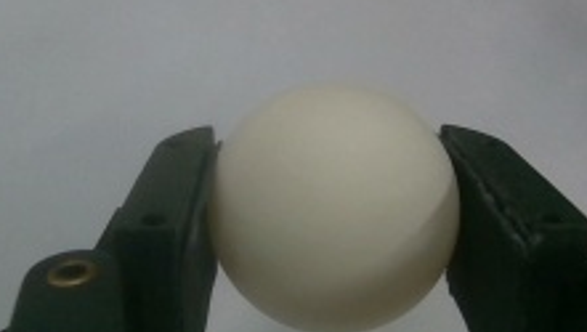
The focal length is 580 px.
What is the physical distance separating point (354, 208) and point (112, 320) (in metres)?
0.031

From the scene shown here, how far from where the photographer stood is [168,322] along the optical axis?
0.258ft

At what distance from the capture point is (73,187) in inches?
7.47

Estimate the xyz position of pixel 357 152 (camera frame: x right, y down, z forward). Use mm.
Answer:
(8, -2, 73)

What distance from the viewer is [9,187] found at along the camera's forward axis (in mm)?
183

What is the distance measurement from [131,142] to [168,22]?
6.4 centimetres

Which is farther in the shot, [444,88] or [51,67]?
[444,88]

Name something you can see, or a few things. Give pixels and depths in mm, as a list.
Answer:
- ball (333, 208): 71 mm

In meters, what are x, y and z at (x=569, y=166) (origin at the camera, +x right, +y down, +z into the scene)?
(0.127, 0.000, 0.271)

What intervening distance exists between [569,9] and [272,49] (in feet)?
0.661

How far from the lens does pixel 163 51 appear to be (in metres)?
0.233

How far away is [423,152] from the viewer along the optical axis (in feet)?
0.253

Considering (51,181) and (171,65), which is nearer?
(51,181)

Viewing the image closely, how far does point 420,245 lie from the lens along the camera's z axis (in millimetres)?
74

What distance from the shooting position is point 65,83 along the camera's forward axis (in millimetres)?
210

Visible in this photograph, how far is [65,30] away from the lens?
0.223m

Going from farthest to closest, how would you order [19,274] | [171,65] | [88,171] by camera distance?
[171,65] → [88,171] → [19,274]

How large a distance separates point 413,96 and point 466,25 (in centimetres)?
7.1
